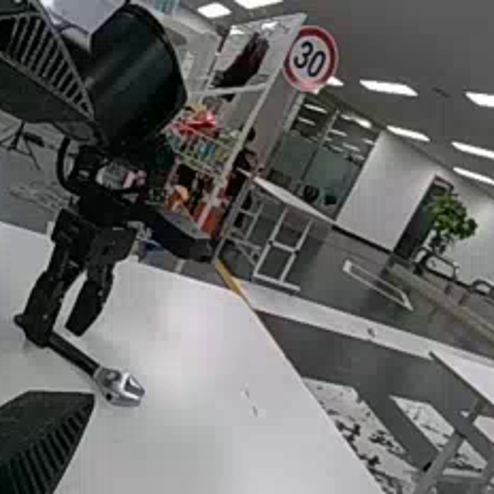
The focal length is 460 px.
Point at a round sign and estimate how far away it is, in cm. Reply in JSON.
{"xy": [311, 60], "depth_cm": 332.5}
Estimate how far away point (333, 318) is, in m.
3.924
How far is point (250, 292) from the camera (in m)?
3.580
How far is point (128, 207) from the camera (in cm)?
50.3
